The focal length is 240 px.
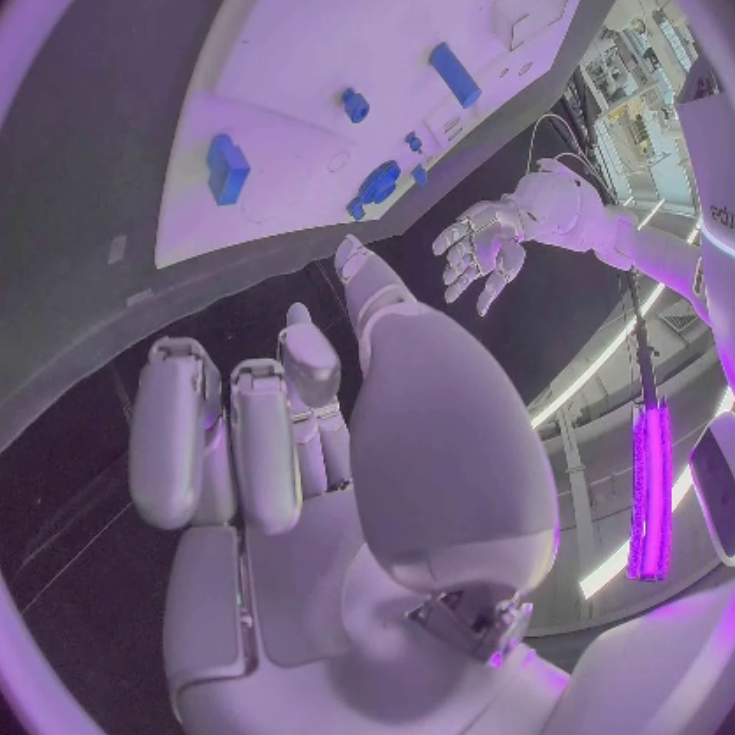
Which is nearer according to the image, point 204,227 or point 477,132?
point 204,227

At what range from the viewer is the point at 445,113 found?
7.41 inches

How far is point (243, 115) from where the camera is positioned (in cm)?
8.2

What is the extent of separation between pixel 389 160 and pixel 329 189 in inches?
3.37

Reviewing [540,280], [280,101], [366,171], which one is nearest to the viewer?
[280,101]

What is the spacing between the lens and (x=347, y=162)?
190 mm

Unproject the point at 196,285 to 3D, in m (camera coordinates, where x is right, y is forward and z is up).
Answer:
(-0.168, 0.189, 0.061)

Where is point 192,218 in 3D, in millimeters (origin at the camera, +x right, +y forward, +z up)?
(-115, 117, 76)

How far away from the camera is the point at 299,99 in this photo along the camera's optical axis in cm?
8.7

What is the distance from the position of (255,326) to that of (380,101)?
25.50 inches

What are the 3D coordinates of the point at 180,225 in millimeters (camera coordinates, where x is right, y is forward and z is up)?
(-121, 112, 71)

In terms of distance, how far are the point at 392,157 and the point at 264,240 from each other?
169 mm

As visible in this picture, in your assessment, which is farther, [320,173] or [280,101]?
[320,173]

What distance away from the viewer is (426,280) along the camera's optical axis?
970mm

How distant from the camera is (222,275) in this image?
21.3 cm

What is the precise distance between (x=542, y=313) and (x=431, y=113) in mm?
1152

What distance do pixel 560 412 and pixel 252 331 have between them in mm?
2809

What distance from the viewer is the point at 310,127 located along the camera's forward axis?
0.122m

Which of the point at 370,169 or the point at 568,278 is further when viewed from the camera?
the point at 568,278

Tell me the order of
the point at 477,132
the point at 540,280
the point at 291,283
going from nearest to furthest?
the point at 477,132 → the point at 291,283 → the point at 540,280

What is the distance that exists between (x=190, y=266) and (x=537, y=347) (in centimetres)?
137.4

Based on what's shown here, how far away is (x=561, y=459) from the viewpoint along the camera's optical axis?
2.011 m

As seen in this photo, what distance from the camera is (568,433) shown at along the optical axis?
1.898 metres
